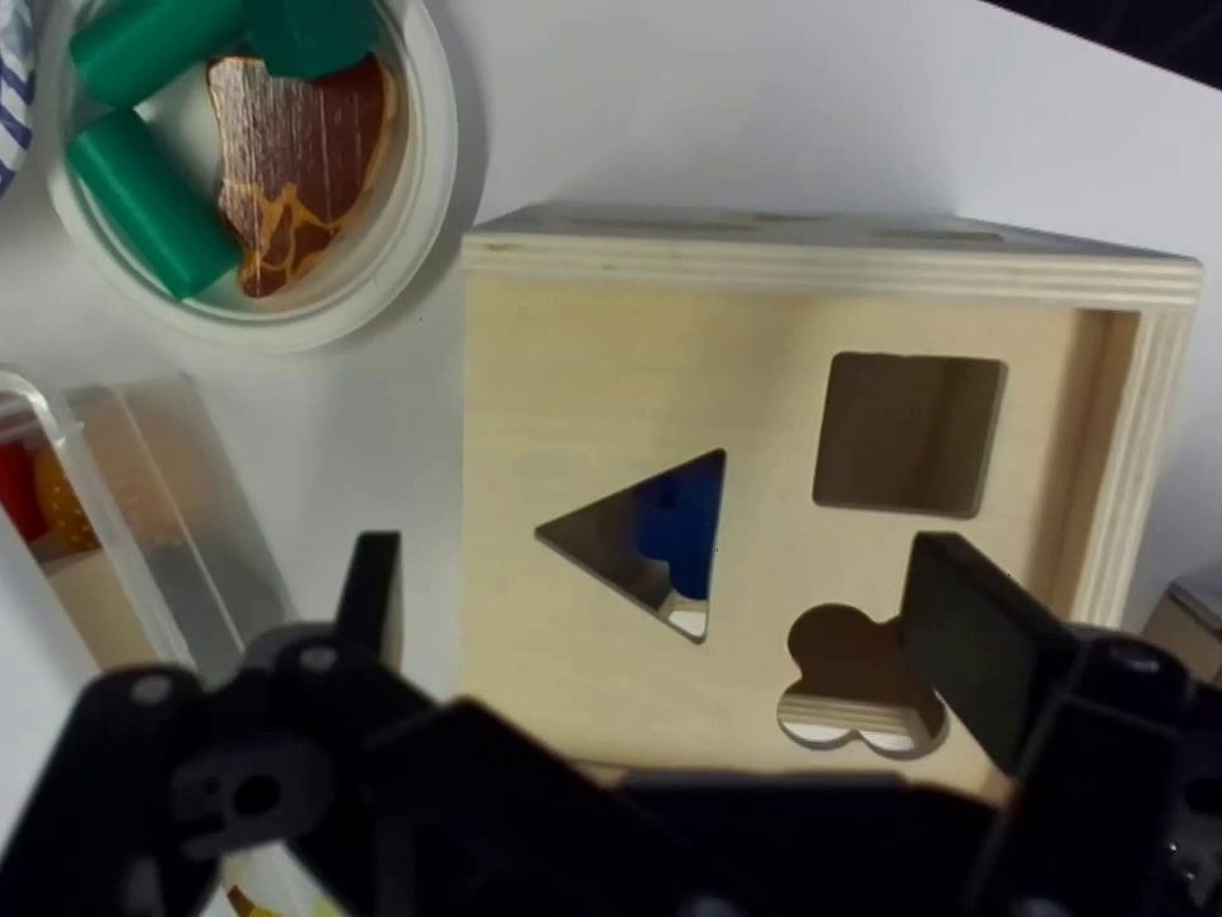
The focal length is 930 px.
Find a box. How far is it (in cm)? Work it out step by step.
Location: (780, 386)
Edge pixels: (464, 466), (1142, 520)
Span in the image = sqrt((1142 - 464)^2 + (520 - 466)^2) = 680 px
Actual span: about 14.2 cm
Depth = focal length * actual span / span in the image = 930 * 14.2 / 680 = 19.4 cm
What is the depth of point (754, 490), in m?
0.208
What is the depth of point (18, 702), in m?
0.266
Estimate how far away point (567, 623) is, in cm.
22.7
